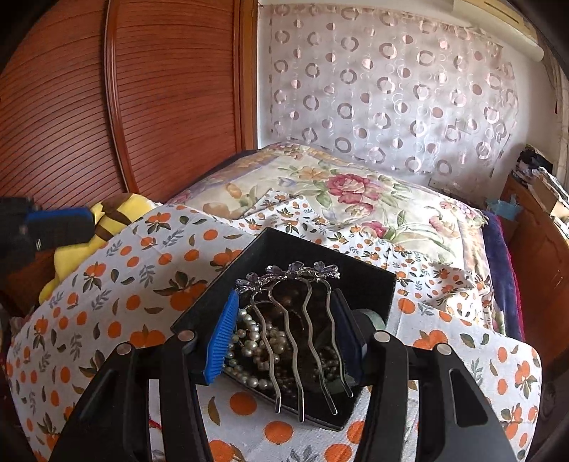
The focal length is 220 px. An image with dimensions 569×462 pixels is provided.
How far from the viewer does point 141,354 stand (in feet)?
0.211

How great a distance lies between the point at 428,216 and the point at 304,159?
0.719 m

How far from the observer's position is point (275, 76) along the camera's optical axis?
1.659 m

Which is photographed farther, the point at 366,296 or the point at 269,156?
the point at 269,156

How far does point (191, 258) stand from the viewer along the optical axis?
0.830 ft

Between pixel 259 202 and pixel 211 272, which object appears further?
pixel 259 202

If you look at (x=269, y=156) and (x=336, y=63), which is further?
(x=336, y=63)

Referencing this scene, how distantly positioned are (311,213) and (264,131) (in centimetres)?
166.2

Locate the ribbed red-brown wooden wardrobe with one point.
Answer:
(107,106)

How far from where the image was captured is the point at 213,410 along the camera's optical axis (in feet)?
0.418

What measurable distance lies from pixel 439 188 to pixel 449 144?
1.383 feet

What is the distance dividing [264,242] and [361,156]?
189.0 cm

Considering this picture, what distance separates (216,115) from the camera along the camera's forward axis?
37.49 inches

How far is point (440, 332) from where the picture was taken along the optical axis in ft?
0.555

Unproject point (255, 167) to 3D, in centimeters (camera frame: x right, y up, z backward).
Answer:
(-13.4, 34.9, -101.1)

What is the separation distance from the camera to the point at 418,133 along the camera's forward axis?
1.393 meters

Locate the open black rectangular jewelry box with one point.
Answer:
(227, 284)

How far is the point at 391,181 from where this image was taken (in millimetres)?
1038

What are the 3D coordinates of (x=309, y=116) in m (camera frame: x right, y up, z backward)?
(0.243, 1.136, -1.776)
